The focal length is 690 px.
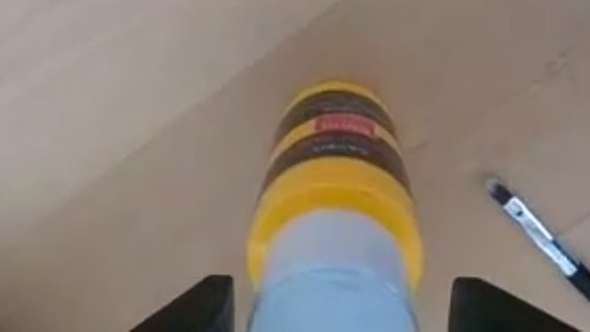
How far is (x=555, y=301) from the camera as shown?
0.213m

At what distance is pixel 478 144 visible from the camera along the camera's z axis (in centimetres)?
19.6

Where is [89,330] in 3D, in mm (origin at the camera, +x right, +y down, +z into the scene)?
(-69, 55, 226)

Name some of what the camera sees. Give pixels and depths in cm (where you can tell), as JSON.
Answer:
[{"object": "yellow paint bottle", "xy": [330, 191]}, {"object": "brush", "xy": [578, 275], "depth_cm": 20.6}]

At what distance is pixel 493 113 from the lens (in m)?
0.193

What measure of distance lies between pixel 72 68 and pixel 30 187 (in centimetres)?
4.1

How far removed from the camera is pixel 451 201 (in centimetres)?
20.3

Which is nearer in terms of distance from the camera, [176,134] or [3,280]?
[176,134]

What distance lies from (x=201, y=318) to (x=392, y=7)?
0.121m

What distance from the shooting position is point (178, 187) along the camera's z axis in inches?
8.10

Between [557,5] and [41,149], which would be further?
[41,149]

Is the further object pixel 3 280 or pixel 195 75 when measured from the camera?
pixel 3 280

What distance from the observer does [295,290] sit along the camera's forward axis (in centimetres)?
10.3

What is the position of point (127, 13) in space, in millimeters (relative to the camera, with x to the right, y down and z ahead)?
(-46, -42, 188)

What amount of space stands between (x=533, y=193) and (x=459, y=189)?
0.021 meters

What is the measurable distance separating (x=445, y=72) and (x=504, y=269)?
0.065 m

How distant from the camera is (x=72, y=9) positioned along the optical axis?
0.188 m

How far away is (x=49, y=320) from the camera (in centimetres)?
22.5
